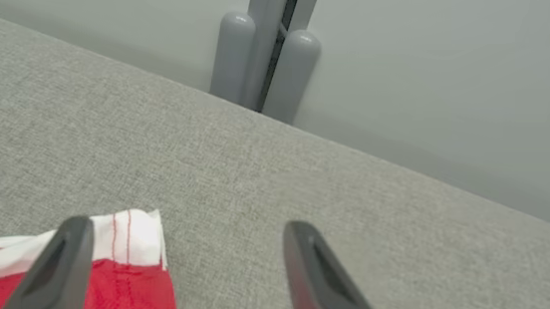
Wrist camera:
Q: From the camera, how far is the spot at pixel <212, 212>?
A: 21.7 cm
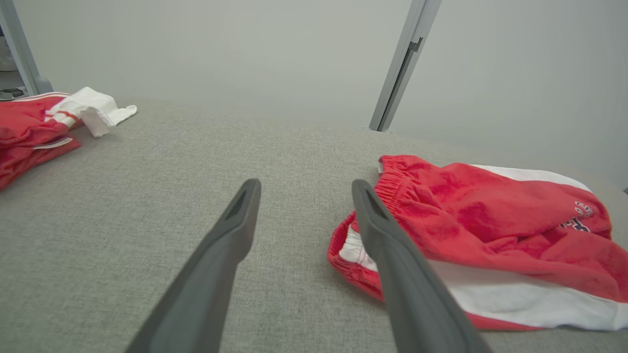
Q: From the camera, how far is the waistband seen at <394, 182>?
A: 16.9 cm
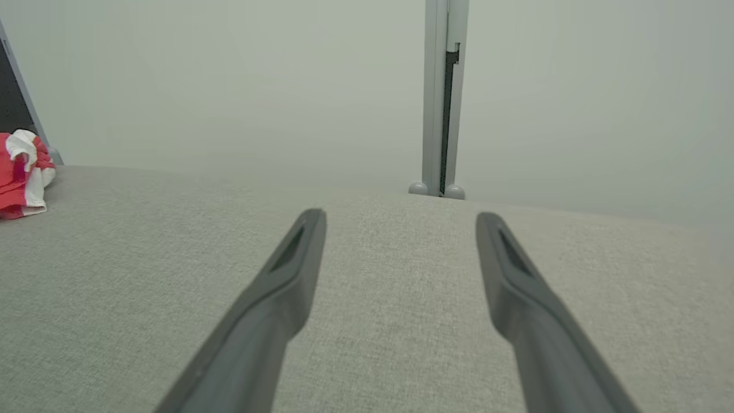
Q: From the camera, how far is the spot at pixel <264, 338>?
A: 7.1 cm
